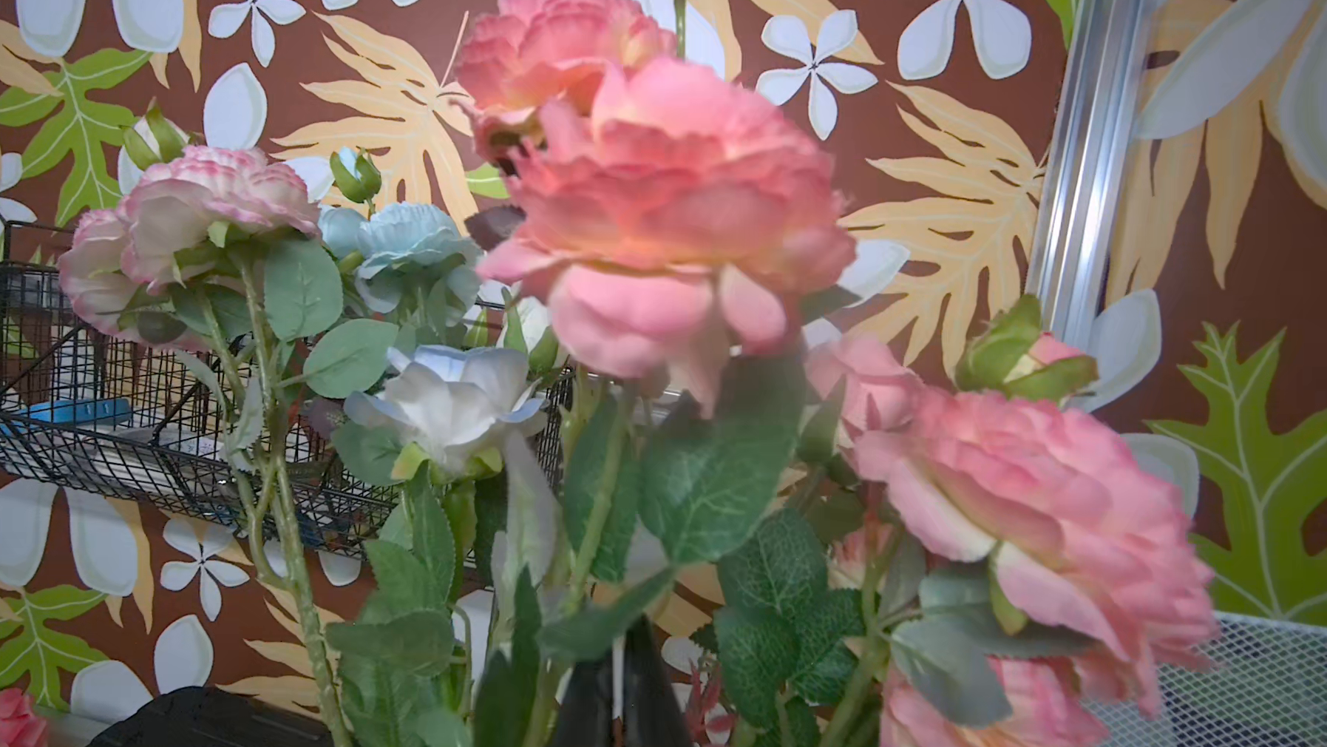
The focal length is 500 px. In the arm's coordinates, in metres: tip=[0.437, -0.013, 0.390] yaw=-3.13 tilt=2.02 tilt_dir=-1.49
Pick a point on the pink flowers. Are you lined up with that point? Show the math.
Pink flowers: pixel (667, 224)
Spot straight below the gripper: (617, 643)
Offset right in the picture ≈ -0.003 m
Offset up in the picture ≈ -0.019 m (as if seen from straight overhead; perspective puts the point's pixel above the landing spot)
Picture right, in the arm's axes = (cos(yaw), sin(yaw)) = (cos(-3.13), sin(-3.13)) = (-1.000, -0.012)
Picture up, in the arm's axes = (-sin(yaw), cos(yaw)) = (0.012, -1.000)
Move = offset right × picture right + offset up × picture up = -0.003 × (-1.000, -0.012) + (-0.019) × (0.012, -1.000) = (0.003, 0.019) m
Goal = tip + move = (0.437, -0.013) + (0.003, 0.019) = (0.440, 0.006) m
Length of the move = √(0.003² + 0.019²) = 0.019 m
Lined up (within 0.02 m)? 0.019 < 0.02, so yes
